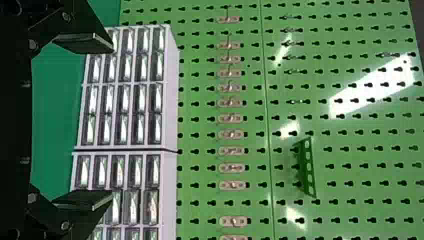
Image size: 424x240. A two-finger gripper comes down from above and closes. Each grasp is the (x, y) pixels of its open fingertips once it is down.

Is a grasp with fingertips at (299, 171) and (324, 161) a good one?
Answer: Yes

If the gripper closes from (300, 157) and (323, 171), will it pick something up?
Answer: Yes

